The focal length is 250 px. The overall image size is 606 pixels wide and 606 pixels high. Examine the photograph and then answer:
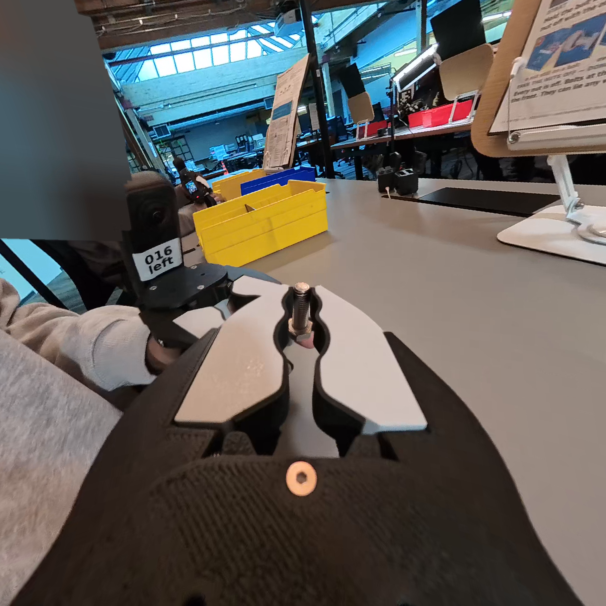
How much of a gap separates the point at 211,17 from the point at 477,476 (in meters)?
6.983

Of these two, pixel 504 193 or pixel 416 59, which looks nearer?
pixel 504 193

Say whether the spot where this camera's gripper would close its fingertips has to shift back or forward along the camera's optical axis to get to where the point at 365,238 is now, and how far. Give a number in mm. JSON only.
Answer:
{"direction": "forward", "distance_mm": 372}

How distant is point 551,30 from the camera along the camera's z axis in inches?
10.84

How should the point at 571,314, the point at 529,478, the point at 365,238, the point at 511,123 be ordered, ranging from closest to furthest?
the point at 529,478 → the point at 571,314 → the point at 511,123 → the point at 365,238

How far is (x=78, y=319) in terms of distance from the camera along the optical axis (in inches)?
10.28

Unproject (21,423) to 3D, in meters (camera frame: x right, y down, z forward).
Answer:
(-0.210, 0.090, 0.190)

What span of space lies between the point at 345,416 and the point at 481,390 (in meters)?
0.201

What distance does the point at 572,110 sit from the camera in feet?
0.859

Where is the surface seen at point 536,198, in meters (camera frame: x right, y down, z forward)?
(0.438, -0.196, 0.477)

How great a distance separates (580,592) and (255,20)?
7.136 meters

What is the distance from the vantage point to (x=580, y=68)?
0.839 ft

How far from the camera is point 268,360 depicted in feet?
0.272

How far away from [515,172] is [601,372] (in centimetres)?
236.7

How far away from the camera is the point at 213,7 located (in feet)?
14.529

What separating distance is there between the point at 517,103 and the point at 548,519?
0.410 meters

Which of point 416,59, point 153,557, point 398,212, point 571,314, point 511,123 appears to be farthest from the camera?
point 416,59

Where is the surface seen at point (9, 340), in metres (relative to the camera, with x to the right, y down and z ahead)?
(-0.242, 0.031, 0.210)

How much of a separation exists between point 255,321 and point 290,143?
129.2 cm

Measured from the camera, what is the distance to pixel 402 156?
7.158ft

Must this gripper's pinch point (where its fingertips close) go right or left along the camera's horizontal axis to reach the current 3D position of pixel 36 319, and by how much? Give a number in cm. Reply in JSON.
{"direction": "left", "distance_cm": 27.0}

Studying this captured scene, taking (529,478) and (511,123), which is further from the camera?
(511,123)

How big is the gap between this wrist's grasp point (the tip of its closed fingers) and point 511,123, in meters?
0.366

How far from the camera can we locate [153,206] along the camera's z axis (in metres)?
0.182

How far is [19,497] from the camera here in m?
0.166

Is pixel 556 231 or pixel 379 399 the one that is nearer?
pixel 379 399

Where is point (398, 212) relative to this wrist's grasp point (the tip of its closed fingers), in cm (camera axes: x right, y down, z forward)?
(22.4, -20.4, 44.7)
